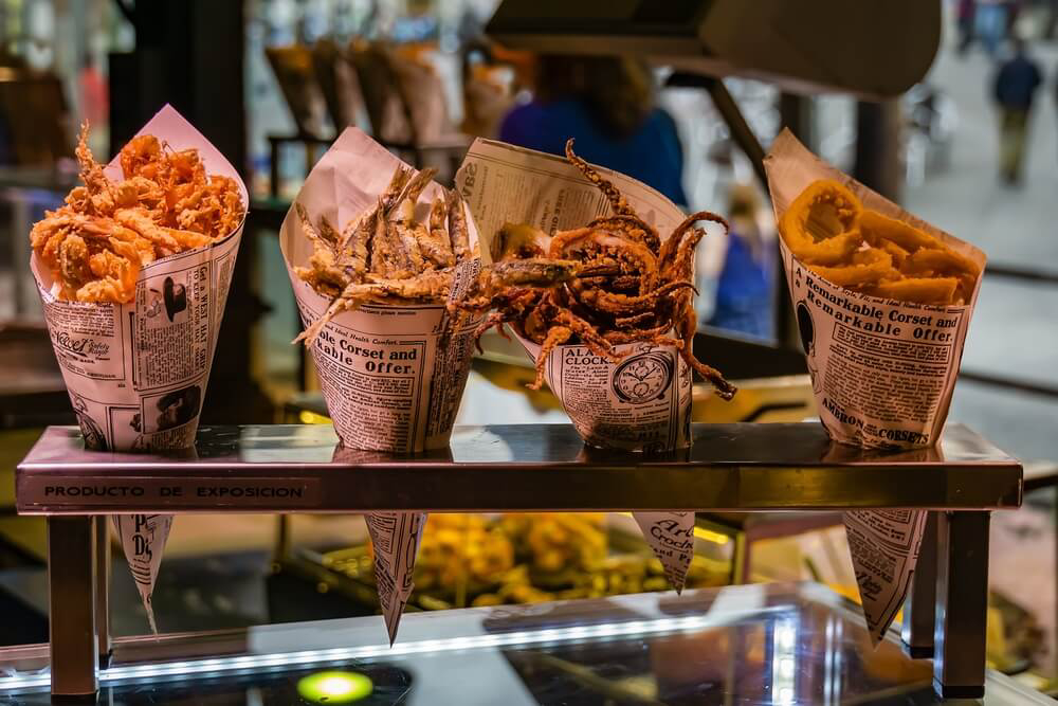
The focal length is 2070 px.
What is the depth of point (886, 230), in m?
1.090
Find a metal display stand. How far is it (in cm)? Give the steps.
Position in the image: (526, 483)
Endpoints: (22, 505), (1015, 505)
Size in pixels = 1015 - 22 = 993 px
Physical size ≈ 50.9 cm
Depth = focal length · physical size / size in pixels = 2070 · 50.9 / 993 = 106.1 cm
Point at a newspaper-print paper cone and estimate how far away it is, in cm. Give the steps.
Position in the image: (148, 351)
Endpoints: (152, 627), (182, 119)
Size in pixels = √((182 - 152)² + (627 - 119)²) = 509 px
Physical size ≈ 25.8 cm
Depth = focal length · physical size / size in pixels = 2070 · 25.8 / 509 = 104.9 cm
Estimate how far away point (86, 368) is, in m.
1.045
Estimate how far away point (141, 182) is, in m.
1.075
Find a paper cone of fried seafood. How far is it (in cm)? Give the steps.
Position in the image: (141, 296)
Endpoints: (153, 627), (166, 106)
Size in pixels = √((166 - 153)² + (627 - 106)²) = 521 px
Physical size ≈ 26.4 cm
Depth = focal length · physical size / size in pixels = 2070 · 26.4 / 521 = 104.9 cm
